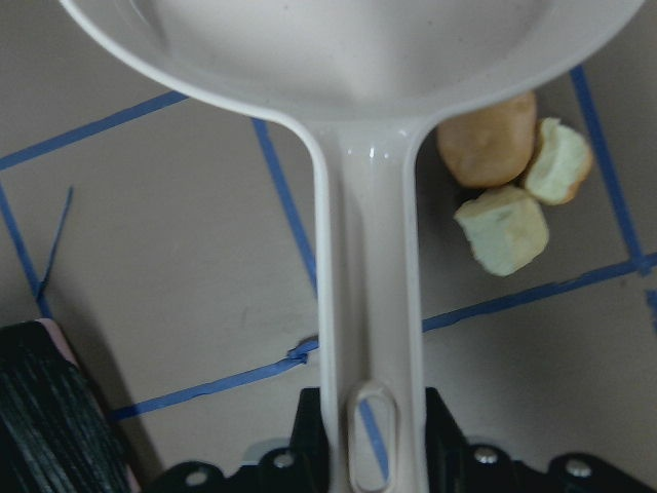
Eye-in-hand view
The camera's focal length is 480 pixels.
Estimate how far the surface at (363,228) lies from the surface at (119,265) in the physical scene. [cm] A straight line from the surface at (119,265) to the surface at (363,228) would be 31 centimetres long.
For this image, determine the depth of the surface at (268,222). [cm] The estimated depth of the surface at (268,222) from the camera is 38 centimetres.
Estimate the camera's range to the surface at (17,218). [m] The distance between the lens and the surface at (17,218) is 0.41 metres.
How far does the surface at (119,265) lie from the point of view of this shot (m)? In camera coordinates, the surface at (119,265) has a depth of 0.40 metres.
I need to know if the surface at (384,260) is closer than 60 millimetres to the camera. No.
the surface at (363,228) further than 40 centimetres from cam No.
